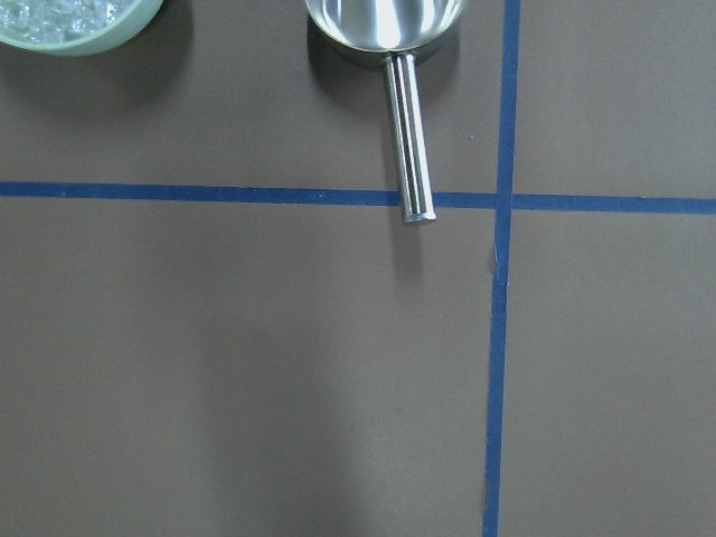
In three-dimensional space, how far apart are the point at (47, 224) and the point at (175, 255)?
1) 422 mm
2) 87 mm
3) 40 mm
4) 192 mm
2
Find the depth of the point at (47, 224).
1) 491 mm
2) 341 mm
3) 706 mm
2
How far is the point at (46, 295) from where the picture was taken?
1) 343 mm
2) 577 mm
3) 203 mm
1
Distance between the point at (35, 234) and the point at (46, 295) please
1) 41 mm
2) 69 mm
1
